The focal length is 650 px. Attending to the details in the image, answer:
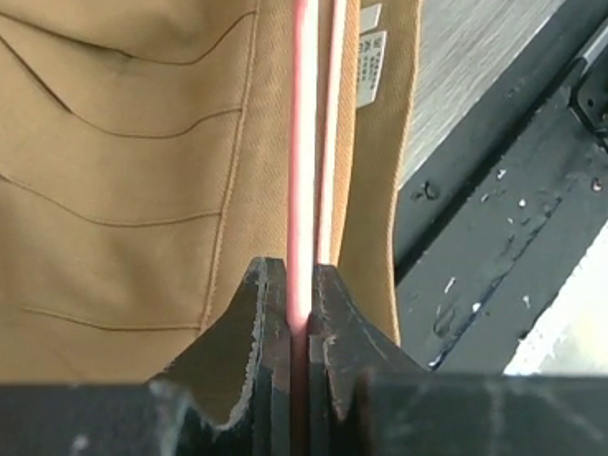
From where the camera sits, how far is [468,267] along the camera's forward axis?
0.45 meters

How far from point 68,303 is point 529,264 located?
0.33 m

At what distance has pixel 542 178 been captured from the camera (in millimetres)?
484

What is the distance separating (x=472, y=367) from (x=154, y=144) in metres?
0.28

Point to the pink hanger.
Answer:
[305,40]

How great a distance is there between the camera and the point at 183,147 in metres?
0.29

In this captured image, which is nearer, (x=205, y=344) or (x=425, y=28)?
(x=205, y=344)

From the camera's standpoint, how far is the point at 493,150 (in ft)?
1.60

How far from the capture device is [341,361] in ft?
0.28

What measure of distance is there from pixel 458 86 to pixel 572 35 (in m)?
0.14

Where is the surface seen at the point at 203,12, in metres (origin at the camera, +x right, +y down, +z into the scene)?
(-0.048, -0.103, 0.303)

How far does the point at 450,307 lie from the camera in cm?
44.4

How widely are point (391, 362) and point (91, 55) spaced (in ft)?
0.86

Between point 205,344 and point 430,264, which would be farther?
point 430,264

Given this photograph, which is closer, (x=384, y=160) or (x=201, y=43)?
(x=384, y=160)

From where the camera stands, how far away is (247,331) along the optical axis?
97 millimetres

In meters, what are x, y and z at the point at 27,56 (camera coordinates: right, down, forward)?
(-0.125, -0.077, 0.287)

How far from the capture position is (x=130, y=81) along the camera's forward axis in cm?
30.4
